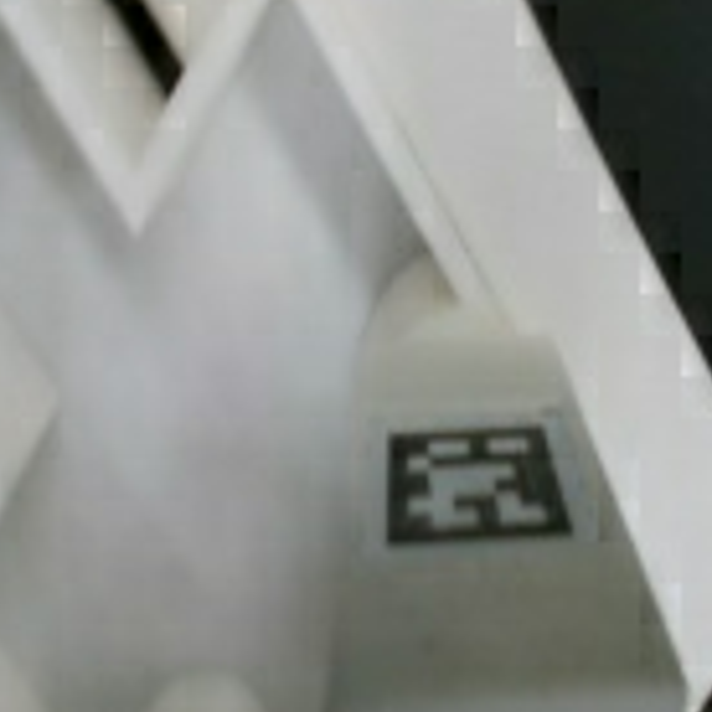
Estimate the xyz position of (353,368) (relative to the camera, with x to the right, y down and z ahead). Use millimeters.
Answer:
(0, 1, 162)

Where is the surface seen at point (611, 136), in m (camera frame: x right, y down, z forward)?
(0.049, -0.024, 0.155)

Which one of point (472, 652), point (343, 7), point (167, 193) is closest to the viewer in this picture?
point (472, 652)

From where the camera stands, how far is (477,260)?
0.130 m

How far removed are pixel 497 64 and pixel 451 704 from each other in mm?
72

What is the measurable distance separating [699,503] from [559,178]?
4.1 centimetres

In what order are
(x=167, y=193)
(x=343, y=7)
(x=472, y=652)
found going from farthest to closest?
(x=167, y=193), (x=343, y=7), (x=472, y=652)

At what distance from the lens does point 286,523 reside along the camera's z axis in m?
0.168

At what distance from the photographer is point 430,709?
0.220 ft

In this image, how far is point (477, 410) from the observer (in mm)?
99

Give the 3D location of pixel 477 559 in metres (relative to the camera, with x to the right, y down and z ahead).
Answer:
(0.012, 0.011, 0.080)

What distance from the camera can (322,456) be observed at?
6.53 inches

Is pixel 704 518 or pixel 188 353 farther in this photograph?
pixel 188 353

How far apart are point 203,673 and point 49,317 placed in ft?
0.165

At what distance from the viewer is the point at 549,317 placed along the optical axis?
0.131 meters

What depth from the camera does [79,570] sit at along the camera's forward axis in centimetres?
17.1

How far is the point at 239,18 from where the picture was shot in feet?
0.416

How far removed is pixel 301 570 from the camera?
0.557ft

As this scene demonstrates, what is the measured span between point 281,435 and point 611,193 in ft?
0.234

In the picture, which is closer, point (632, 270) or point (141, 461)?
point (632, 270)

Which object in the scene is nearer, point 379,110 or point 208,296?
point 379,110

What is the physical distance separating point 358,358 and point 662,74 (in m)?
0.066

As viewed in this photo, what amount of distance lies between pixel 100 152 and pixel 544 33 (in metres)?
0.079
